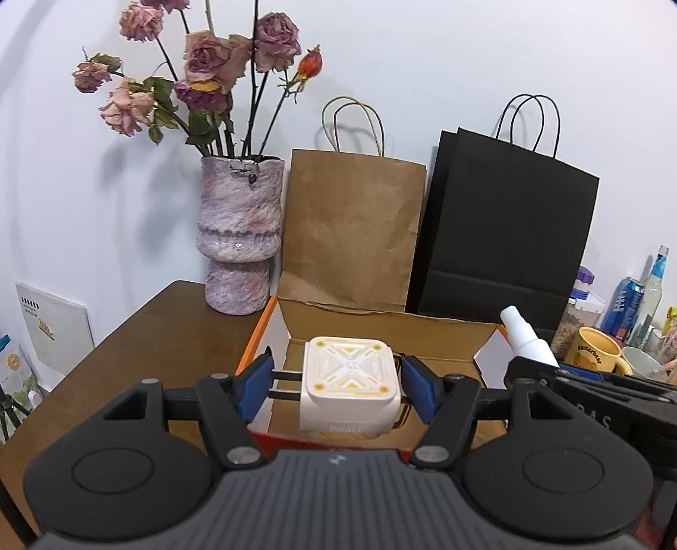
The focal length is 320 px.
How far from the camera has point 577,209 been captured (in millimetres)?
379

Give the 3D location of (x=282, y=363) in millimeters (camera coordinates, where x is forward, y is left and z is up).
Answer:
(388, 70, -110)

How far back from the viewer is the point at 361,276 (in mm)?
485

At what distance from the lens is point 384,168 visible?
44.6 centimetres

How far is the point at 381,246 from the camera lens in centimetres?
47.2

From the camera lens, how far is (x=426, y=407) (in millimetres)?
107

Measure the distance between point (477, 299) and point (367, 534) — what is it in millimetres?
452

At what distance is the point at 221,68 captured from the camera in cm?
28.2

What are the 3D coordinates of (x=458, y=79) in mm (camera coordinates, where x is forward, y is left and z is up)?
(432, -196, 323)

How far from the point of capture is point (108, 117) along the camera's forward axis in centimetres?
27.5

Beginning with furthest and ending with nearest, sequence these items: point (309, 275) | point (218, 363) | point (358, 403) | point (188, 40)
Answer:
point (309, 275) → point (218, 363) → point (188, 40) → point (358, 403)

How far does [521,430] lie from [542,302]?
46.3cm

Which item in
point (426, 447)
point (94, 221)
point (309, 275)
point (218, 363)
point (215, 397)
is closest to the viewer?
point (426, 447)

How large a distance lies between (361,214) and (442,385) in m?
0.38

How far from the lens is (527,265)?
41.8 cm

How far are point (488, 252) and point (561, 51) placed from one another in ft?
1.43

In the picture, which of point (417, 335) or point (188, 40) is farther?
point (417, 335)

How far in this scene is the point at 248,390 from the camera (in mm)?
108

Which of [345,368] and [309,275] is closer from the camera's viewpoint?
[345,368]

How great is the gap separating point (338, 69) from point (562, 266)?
18.50 inches

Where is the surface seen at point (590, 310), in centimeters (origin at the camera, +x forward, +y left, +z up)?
(42.7, -43.3, -5.9)

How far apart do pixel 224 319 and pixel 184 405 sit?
41.1cm

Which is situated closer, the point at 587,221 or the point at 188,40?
the point at 188,40
